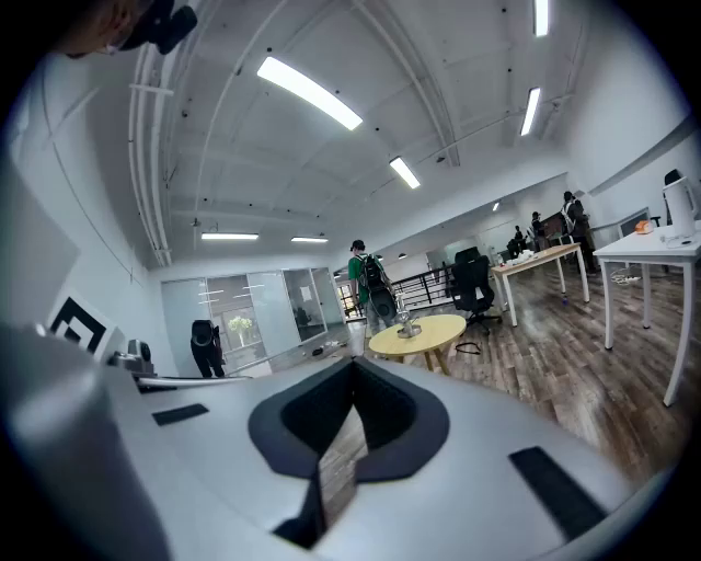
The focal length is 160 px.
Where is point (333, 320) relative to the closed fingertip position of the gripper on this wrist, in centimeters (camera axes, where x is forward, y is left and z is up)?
(599.0, 70.7, -163.3)

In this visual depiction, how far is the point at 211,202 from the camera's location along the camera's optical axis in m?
2.924

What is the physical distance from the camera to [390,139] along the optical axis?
2.731 m

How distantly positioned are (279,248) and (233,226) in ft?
5.359

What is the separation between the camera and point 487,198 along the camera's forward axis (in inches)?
125.96

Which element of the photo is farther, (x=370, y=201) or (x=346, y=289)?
(x=346, y=289)

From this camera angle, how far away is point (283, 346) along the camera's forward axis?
436.4cm

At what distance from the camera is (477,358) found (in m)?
1.406

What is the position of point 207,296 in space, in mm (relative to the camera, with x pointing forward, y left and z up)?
(3341, 3614, -513)

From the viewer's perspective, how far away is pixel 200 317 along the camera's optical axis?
3.091 m

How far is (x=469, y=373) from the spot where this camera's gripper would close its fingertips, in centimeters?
183.4

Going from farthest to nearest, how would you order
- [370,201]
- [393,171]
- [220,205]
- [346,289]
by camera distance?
[346,289] → [370,201] → [393,171] → [220,205]

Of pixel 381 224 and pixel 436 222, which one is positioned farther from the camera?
pixel 381 224

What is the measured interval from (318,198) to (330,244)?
253.6 centimetres

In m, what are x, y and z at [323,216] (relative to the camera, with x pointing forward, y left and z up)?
(5.305, 0.961, 1.989)

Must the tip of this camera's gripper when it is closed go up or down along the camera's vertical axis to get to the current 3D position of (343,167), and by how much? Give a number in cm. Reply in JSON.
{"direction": "up", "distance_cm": 253.4}

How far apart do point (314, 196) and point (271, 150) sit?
1.819m

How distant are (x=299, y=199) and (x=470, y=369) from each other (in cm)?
486.6

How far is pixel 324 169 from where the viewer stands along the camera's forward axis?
3.315 metres

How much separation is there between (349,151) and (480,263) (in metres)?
3.146

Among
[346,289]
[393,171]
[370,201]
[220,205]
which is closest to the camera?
[220,205]

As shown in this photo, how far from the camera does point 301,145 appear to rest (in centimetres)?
256.0

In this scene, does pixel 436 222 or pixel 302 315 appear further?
pixel 302 315

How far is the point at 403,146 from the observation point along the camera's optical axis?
9.606 feet

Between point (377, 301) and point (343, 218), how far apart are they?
13.802 feet

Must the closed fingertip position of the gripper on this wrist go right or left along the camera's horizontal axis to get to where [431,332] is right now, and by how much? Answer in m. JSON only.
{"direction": "right", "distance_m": 0.455}

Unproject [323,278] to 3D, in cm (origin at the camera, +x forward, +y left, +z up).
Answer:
(631.0, 111.0, -11.4)
